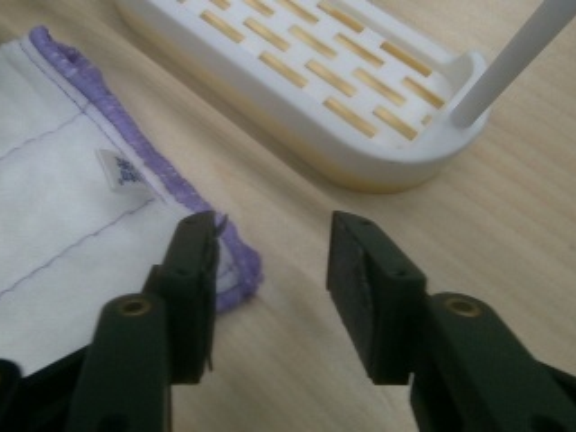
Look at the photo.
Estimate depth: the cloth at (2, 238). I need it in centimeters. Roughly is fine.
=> Roughly 14 cm.
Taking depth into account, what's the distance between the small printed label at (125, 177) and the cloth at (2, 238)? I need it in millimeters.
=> Roughly 48 mm.
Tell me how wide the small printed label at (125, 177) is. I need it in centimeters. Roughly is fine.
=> Roughly 1 cm.
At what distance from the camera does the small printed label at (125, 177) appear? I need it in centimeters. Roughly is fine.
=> Roughly 15 cm.
